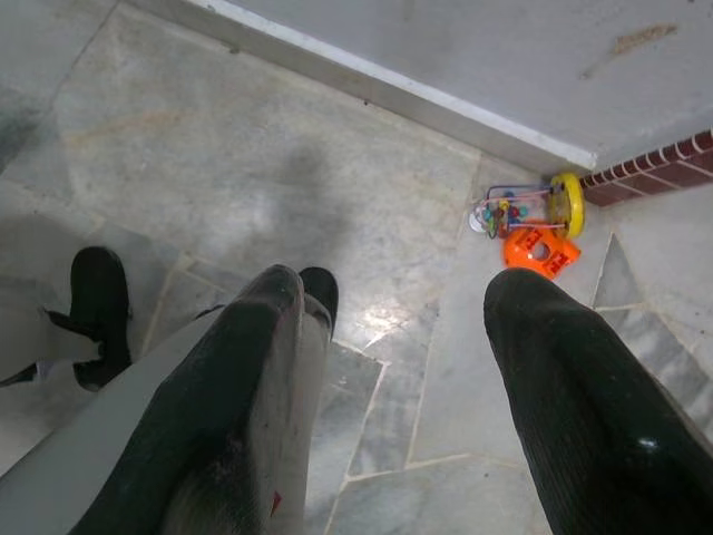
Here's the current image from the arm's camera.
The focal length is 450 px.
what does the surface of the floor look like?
it's greyish with cloudy, marble-like patches and pale lines between irregular pieces.
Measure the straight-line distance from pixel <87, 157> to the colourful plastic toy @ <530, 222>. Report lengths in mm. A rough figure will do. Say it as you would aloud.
six hundred seventeen millimetres
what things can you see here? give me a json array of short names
["gripper fingers", "toy with colourful beads", "orange piece with a hole", "dark footwear", "floor", "wall", "dark red tiled strip"]
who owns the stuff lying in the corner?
can't tell from a photo
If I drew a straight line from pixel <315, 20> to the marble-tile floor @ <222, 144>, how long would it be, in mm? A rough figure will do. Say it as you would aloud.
two hundred twenty-two millimetres
